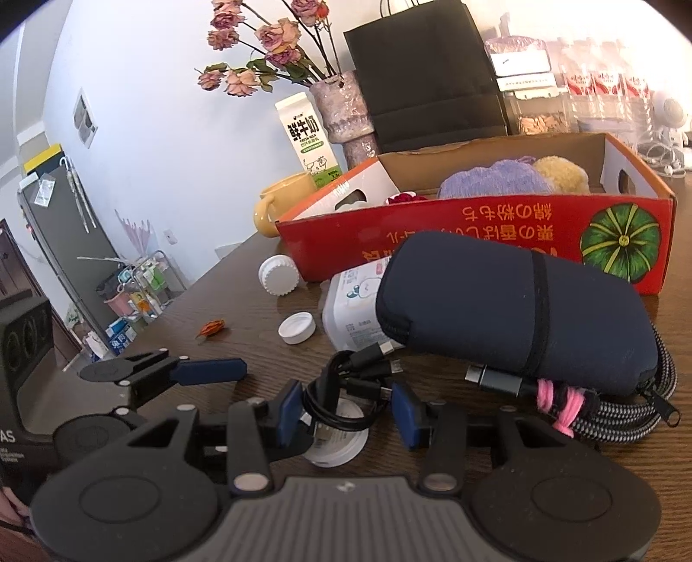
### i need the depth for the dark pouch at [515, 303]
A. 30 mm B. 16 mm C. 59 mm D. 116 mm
D

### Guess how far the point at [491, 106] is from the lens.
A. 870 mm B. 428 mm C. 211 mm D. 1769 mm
B

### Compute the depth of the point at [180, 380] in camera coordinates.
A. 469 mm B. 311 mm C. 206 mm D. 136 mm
C

